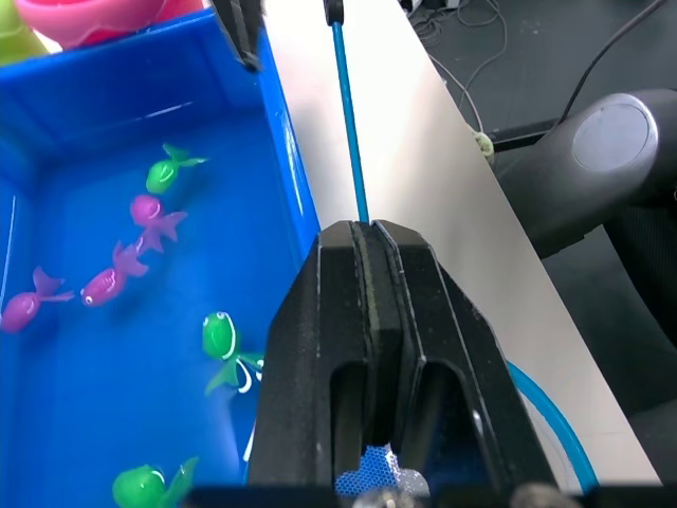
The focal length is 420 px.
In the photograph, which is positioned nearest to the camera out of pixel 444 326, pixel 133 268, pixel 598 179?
pixel 444 326

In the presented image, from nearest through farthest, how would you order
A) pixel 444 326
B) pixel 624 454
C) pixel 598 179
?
pixel 444 326
pixel 624 454
pixel 598 179

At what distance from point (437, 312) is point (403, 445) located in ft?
0.07

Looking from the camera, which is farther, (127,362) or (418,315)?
(127,362)

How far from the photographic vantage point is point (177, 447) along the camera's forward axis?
207 mm

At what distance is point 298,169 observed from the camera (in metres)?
0.19

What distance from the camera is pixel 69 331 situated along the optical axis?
0.24 metres

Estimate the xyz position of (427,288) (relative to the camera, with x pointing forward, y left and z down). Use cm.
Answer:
(6.6, -1.5, 0.6)

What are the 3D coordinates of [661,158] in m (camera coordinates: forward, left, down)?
(0.307, -0.248, -0.071)

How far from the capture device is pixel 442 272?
6.9cm

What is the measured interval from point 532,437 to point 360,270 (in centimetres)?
3.5

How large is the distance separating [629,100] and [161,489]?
407mm

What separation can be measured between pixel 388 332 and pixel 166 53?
26.7 cm

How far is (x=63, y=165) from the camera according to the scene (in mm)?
300

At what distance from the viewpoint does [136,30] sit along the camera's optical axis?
0.826 ft

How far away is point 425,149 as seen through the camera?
1.028 feet

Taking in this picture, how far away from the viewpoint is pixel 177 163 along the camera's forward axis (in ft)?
0.93

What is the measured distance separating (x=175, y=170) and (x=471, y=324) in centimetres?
26.0

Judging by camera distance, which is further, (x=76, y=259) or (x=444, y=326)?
(x=76, y=259)

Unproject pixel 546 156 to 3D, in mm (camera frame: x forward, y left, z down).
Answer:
(366, -189, -86)

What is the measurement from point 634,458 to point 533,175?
24.9 cm

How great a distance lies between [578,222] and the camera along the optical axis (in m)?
0.36

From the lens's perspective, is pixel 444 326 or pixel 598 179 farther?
pixel 598 179
